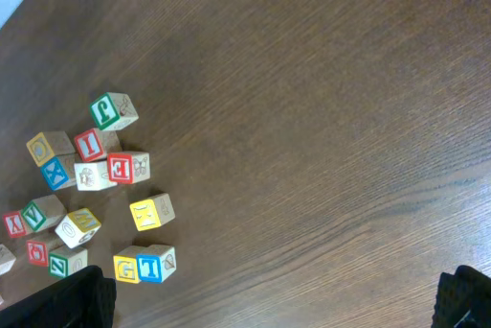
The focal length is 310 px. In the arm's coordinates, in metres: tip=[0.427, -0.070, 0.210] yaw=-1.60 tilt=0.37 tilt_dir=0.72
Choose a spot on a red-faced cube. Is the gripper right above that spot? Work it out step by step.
Red-faced cube: pixel (129, 162)
Where the gripper would land: (318, 174)
Error right in the image ≈ -0.190 m
Error up in the image ≈ 0.008 m
Image right, in the arm's axes = (cos(yaw), sin(yaw)) = (cos(-1.60), sin(-1.60)) = (-0.029, -1.000)
Image up, in the arm's axes = (-sin(yaw), cos(yaw)) = (1.000, -0.029)
Move = error right × image right + error up × image up = -0.190 × (-0.029, -1.000) + 0.008 × (1.000, -0.029) = (0.014, 0.190) m
New position = tip + move = (0.427, -0.070) + (0.014, 0.190) = (0.441, 0.120) m
Length of the move = √(0.014² + 0.190²) = 0.191 m
Lined up (within 0.02 m)? 0.191 ≥ 0.02, so no
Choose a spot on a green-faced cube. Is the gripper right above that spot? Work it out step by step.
Green-faced cube: pixel (112, 109)
Where the gripper would land: (318, 174)
Error right in the image ≈ -0.206 m
Error up in the image ≈ 0.062 m
Image right, in the arm's axes = (cos(yaw), sin(yaw)) = (cos(-1.60), sin(-1.60)) = (-0.029, -1.000)
Image up, in the arm's axes = (-sin(yaw), cos(yaw)) = (1.000, -0.029)
Move = error right × image right + error up × image up = -0.206 × (-0.029, -1.000) + 0.062 × (1.000, -0.029) = (0.068, 0.204) m
New position = tip + move = (0.427, -0.070) + (0.068, 0.204) = (0.495, 0.134) m
Length of the move = √(0.068² + 0.204²) = 0.215 m
Lined up (within 0.02 m)? 0.215 ≥ 0.02, so no
